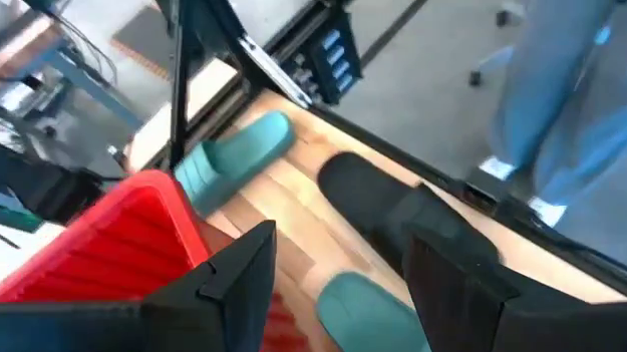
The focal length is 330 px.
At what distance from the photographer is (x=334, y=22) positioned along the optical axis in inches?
26.19

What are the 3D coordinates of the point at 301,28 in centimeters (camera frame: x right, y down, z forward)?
(-2.4, -29.8, 65.9)

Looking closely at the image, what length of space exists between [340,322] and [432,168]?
0.242m

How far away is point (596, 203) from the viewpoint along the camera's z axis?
3.687 ft

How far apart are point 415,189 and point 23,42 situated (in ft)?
4.941

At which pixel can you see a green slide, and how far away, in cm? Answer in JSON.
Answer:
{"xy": [365, 310], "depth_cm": 37.4}

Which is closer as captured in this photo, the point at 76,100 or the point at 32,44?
the point at 32,44

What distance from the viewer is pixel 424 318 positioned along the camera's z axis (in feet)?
0.287

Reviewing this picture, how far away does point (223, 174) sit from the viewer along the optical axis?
0.520 metres

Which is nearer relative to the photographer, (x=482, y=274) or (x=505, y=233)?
(x=482, y=274)

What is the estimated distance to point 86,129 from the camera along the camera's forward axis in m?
2.221

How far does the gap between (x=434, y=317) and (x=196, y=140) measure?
57.8cm

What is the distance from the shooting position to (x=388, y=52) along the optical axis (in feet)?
5.910

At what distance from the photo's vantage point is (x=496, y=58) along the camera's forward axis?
1.472 meters

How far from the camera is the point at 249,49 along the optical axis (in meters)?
0.536

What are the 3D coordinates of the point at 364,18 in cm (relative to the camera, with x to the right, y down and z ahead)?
(31.3, -96.6, 199.7)

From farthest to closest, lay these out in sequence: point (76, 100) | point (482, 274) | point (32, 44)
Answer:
point (76, 100) > point (32, 44) > point (482, 274)

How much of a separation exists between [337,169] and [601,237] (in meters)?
1.132
